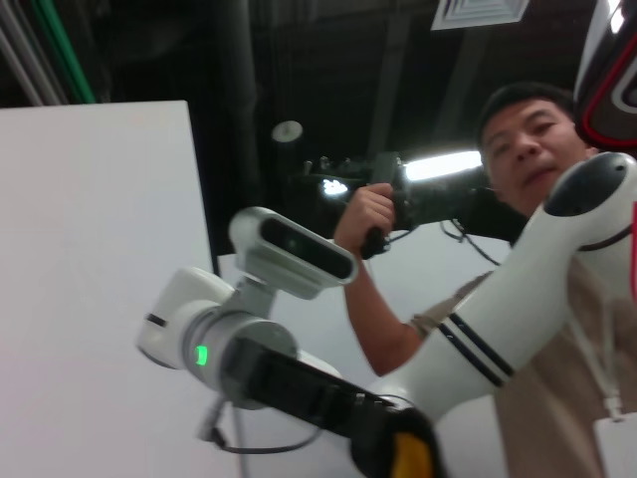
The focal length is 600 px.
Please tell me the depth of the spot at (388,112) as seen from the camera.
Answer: 13.0 feet.
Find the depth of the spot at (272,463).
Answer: 4.2 feet.
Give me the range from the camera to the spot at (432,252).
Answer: 5.2 feet.
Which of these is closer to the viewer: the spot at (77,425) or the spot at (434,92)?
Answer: The spot at (77,425).
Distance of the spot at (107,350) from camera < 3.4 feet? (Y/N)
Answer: Y.
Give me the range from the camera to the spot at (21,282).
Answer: 2.7 feet.
